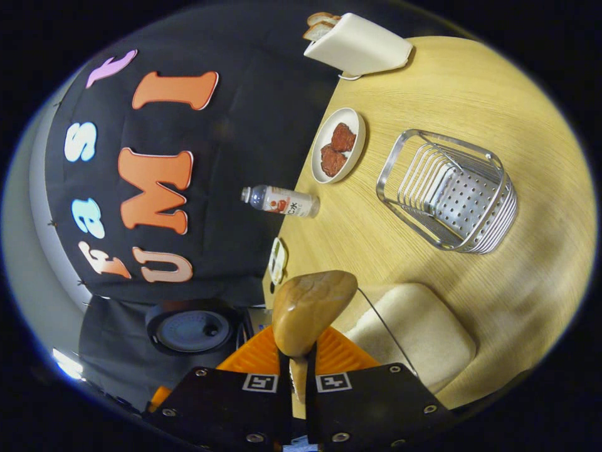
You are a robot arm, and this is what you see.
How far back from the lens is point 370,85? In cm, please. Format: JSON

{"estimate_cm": 32.6}

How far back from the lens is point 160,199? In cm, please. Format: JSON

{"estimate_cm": 62.0}

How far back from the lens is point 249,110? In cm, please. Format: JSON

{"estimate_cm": 53.5}

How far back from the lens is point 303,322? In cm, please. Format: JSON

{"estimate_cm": 8.2}

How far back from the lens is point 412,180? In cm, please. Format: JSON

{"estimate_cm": 23.7}

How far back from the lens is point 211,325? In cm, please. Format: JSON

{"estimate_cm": 40.6}

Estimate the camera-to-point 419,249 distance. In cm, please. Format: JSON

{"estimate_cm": 21.6}

